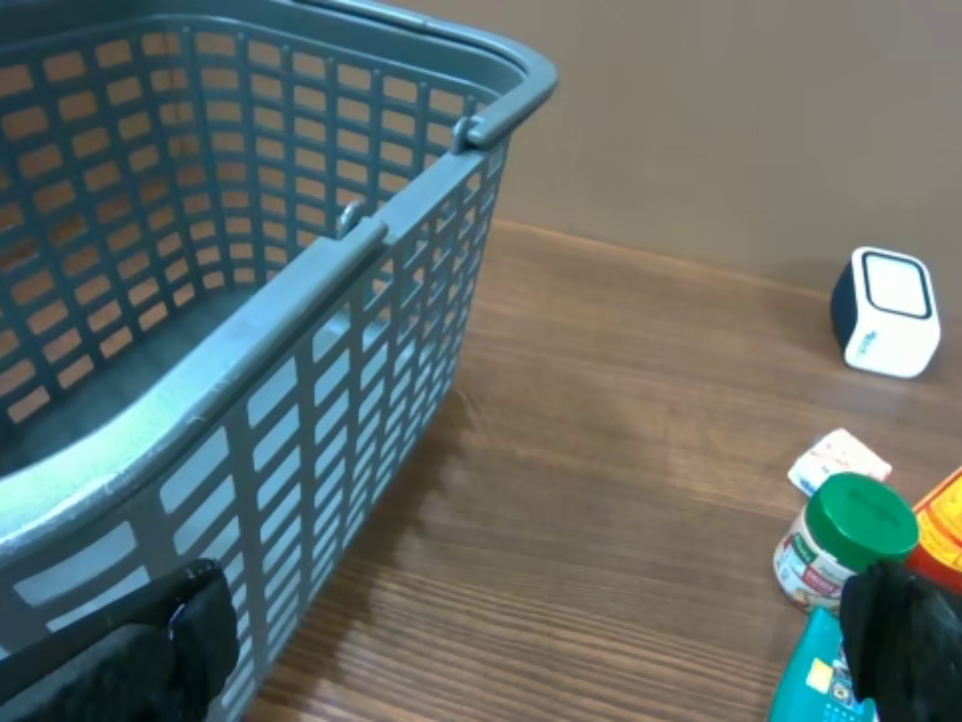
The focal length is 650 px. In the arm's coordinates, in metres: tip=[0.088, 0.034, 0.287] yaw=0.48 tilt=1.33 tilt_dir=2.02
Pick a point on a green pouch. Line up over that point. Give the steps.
Green pouch: pixel (816, 680)
Going straight down, the gripper lands: below the image
Offset right in the image ≈ 0.215 m
Offset up in the image ≈ 0.129 m
Image right, in the arm's axes = (cos(yaw), sin(yaw)) = (cos(0.48), sin(0.48)) = (0.887, 0.462)
Image up, in the arm's axes = (-sin(yaw), cos(yaw)) = (-0.462, 0.887)
Move = offset right · image right + offset up · image up = 0.215 · (0.887, 0.462) + 0.129 · (-0.462, 0.887) = (0.131, 0.214) m
New position = tip + move = (0.088, 0.034) + (0.131, 0.214) = (0.219, 0.248) m
Length of the move = √(0.131² + 0.214²) = 0.251 m
Lined up before the move (within 0.02 m)? 0.251 ≥ 0.02, so no
